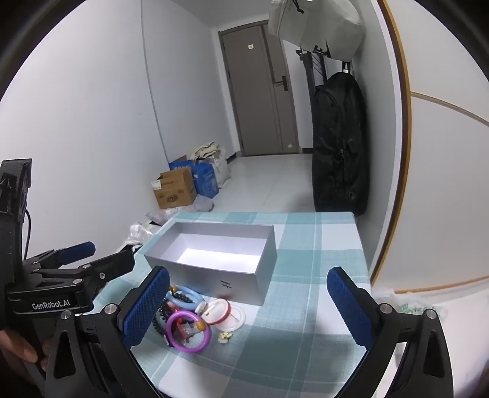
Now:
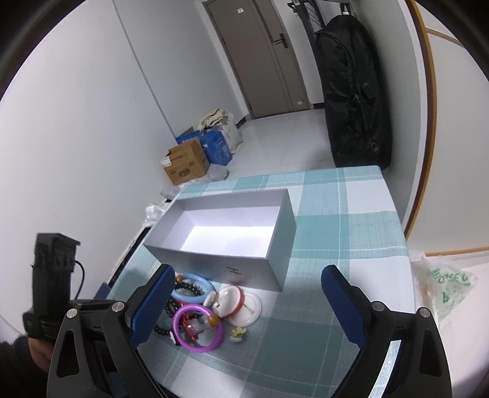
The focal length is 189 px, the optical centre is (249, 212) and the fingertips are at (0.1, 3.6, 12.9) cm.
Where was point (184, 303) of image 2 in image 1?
[177, 308]
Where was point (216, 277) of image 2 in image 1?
[207, 291]
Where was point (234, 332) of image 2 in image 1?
[222, 335]
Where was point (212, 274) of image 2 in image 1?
[203, 289]
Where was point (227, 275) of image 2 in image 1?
[217, 290]
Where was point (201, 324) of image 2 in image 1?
[192, 328]
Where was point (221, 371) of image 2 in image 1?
[208, 368]
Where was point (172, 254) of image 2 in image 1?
[169, 266]
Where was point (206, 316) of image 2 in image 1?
[196, 322]
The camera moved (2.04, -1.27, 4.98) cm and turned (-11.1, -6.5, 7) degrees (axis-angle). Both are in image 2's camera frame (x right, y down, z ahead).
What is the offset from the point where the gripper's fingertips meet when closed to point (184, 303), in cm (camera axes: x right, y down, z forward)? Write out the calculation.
Same point in image 1: (177, 308)
Lens distortion: too large to triangulate
Estimated depth: about 17.8 cm
Right of the camera: about -7.0 cm
Down from the camera: about 9.7 cm
Offset = (right, down, depth) - fingertips = (-7.0, 9.7, 17.8) - (0.1, 3.6, 12.9) = (-7.1, 6.1, 4.9) cm
Between the fingers? no
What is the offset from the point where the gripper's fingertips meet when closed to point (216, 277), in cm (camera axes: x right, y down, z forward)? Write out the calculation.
Same point in image 1: (207, 291)
Lens distortion: too large to triangulate
Estimated depth: about 21.2 cm
Right of the camera: about -3.8 cm
Down from the camera: about 7.7 cm
Offset = (right, down, depth) - fingertips = (-3.8, 7.7, 21.2) - (0.1, 3.6, 12.9) = (-3.9, 4.1, 8.3) cm
Between the fingers? no
